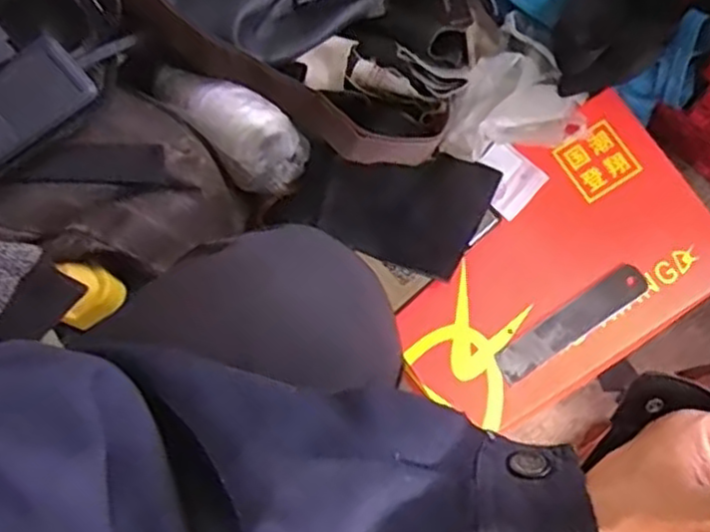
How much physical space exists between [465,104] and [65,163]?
1.099 feet

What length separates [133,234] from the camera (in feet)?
2.038

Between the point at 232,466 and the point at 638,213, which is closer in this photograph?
the point at 232,466

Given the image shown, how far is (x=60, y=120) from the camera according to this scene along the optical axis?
579mm

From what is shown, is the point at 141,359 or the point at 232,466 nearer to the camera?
the point at 232,466

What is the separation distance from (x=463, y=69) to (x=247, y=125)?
20.3 cm

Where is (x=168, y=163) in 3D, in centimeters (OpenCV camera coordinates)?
(-14.6, -8.0, 59.9)

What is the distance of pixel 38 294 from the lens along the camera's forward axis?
23.25 inches

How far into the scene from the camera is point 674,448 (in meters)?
0.297

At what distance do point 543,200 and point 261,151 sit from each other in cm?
26.2

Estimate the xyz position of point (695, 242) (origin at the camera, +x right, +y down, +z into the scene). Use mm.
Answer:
(315, -21, 638)

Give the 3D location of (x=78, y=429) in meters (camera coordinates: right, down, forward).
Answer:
(-0.102, 0.062, 0.279)

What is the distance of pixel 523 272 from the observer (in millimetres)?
644

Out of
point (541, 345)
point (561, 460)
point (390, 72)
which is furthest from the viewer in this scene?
point (390, 72)

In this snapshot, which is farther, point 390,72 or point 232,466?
point 390,72

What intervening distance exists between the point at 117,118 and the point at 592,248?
42.1cm

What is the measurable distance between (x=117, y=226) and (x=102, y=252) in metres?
0.026

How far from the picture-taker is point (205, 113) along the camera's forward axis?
69.2 cm

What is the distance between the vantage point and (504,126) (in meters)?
0.636

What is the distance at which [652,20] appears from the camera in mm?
599

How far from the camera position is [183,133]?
642 mm

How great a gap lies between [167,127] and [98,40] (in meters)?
0.081

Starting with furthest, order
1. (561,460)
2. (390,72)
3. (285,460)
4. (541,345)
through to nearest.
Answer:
(390,72) → (541,345) → (561,460) → (285,460)
